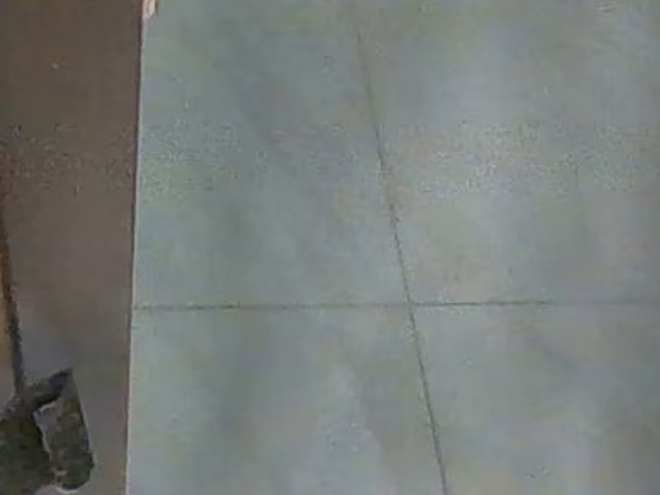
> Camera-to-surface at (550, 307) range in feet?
~4.8 feet
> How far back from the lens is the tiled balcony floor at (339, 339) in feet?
~4.5 feet
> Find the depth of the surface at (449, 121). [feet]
~5.2 feet
